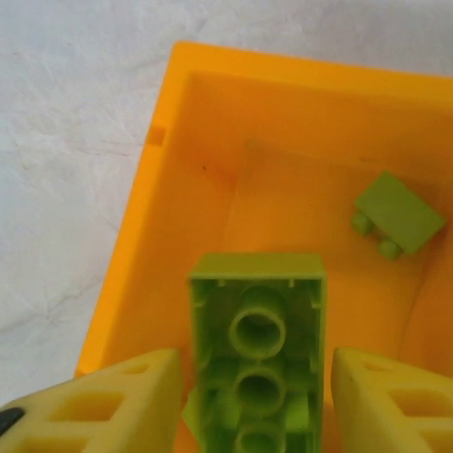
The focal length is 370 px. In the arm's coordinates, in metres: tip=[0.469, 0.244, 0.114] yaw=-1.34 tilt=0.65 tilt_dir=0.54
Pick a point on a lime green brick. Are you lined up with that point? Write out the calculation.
Lime green brick: pixel (256, 312)
Spot straight below the gripper: (257, 365)
Error right in the image ≈ 0.001 m
Error up in the image ≈ 0.013 m
Image right, in the arm's axes = (cos(yaw), sin(yaw)) = (cos(-1.34), sin(-1.34)) = (0.229, -0.973)
Image up, in the arm's axes = (-sin(yaw), cos(yaw)) = (0.973, 0.229)
Move = error right × image right + error up × image up = 0.001 × (0.229, -0.973) + 0.013 × (0.973, 0.229) = (0.013, 0.002) m
Target = tip + move = (0.469, 0.244) + (0.013, 0.002) = (0.482, 0.246) m
Length of the move = √(0.013² + 0.002²) = 0.013 m
Lined up (within 0.02 m)? 0.013 < 0.02, so yes
